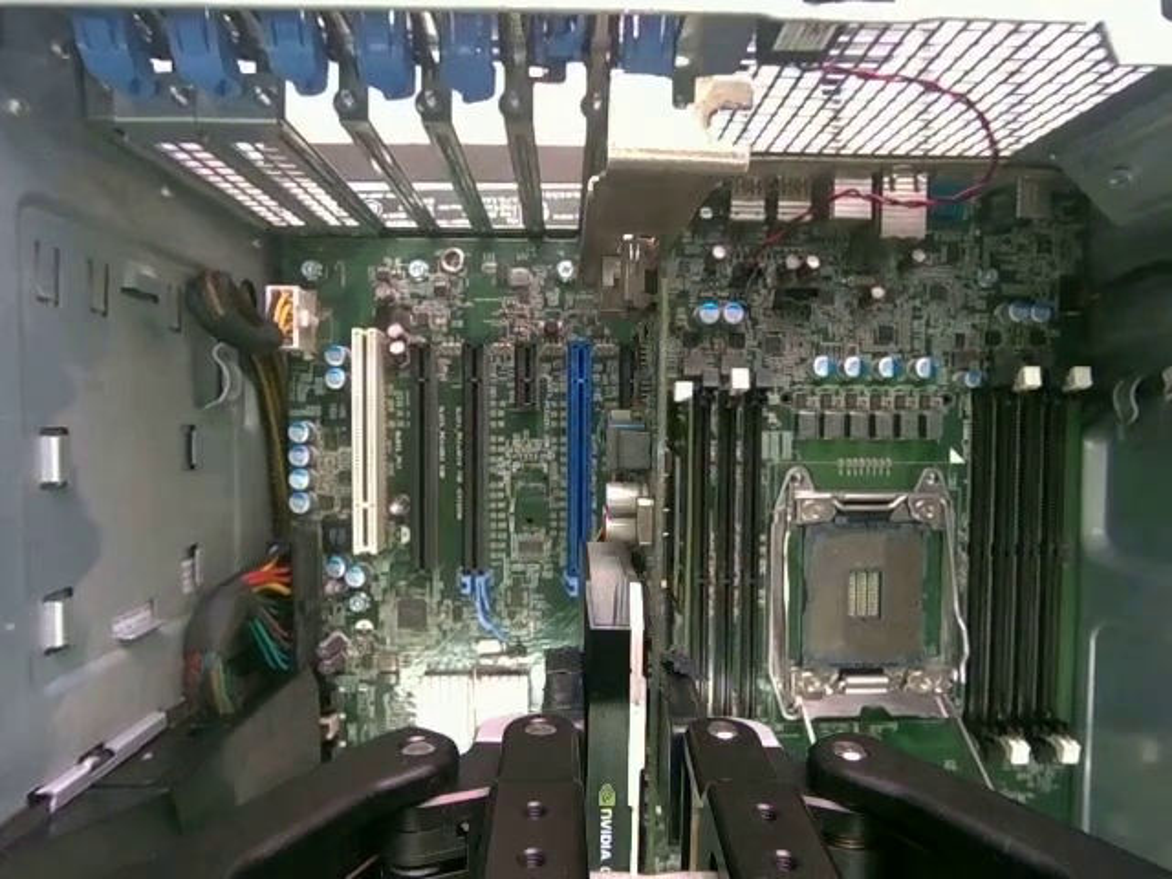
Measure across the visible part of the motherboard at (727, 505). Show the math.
Physical size ≈ 31.0 cm
Edge pixels: (294, 510), (1069, 502)
Size in pixels = √((1069 − 294)² + (510 − 502)²) = 775 px
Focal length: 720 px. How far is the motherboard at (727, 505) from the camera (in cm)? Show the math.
Depth = focal length × physical size ÷ size in pixels = 720 × 31.0 ÷ 775 = 28.8 cm
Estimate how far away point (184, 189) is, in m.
0.221
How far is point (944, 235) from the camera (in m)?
0.289
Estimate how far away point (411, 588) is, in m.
0.288
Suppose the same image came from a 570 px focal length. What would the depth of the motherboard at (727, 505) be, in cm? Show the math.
Depth = focal length × physical size ÷ size in pixels = 570 × 31.0 ÷ 775 = 22.8 cm
